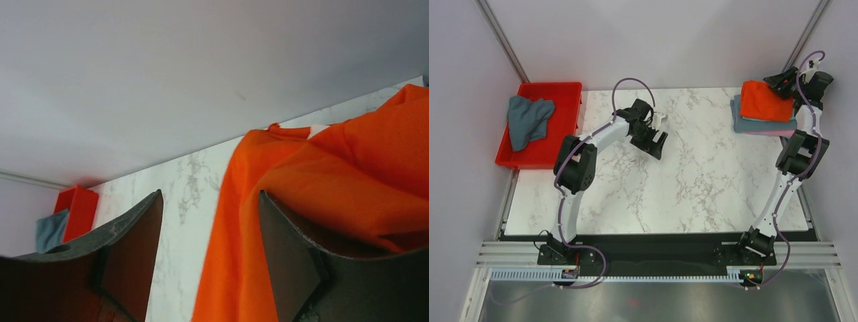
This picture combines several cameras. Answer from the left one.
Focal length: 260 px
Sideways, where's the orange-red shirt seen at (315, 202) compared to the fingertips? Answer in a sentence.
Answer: Seen from the wrist camera, the orange-red shirt seen at (315, 202) is offset from the fingertips by 4.7 centimeters to the right.
